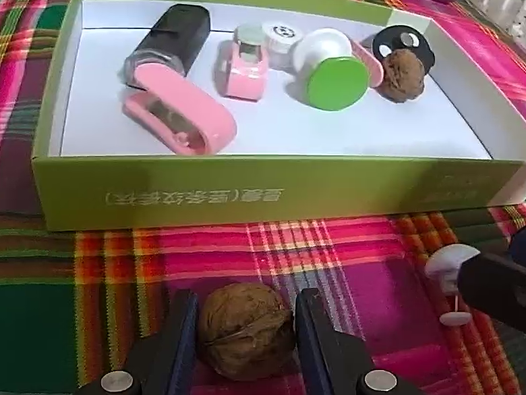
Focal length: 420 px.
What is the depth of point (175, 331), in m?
0.096
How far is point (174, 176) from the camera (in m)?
0.124
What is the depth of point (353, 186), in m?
0.149
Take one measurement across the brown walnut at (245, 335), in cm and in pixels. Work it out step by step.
Actual size: about 2.7 cm
Opposite edges: (245, 282), (245, 381)
Apparent size = 381 - 282 = 99 px
